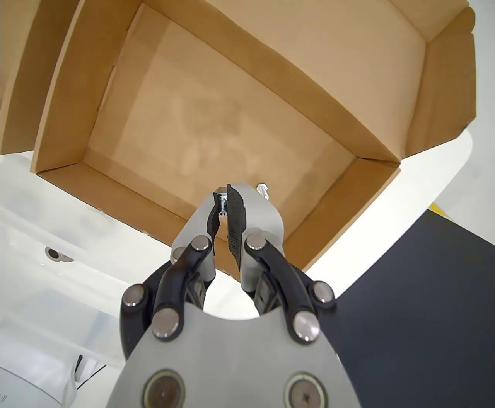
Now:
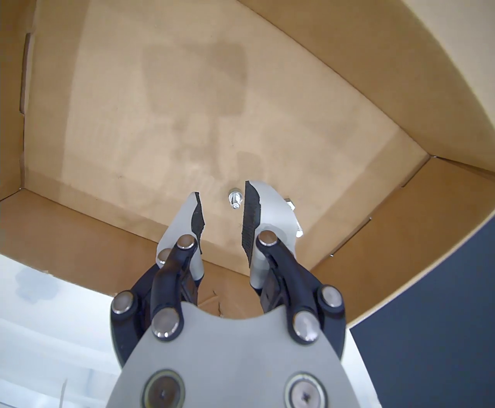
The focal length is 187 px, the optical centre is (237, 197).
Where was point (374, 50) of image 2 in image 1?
[301, 93]
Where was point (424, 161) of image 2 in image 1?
[354, 161]
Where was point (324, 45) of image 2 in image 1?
[280, 90]
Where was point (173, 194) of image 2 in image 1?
[187, 174]
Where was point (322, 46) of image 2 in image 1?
[279, 90]
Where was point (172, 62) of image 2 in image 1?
[197, 93]
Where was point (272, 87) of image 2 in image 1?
[253, 110]
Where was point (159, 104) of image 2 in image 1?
[186, 116]
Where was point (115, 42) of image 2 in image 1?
[166, 79]
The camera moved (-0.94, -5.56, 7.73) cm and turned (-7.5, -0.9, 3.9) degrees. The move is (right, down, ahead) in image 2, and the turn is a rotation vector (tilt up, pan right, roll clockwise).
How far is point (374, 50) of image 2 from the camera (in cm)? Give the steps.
In image 1: (301, 93)
Lens distortion: too large to triangulate
Depth by eye: about 8.2 cm
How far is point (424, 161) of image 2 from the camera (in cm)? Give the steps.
In image 1: (354, 161)
Lens distortion: too large to triangulate
Depth by eye: about 14.6 cm
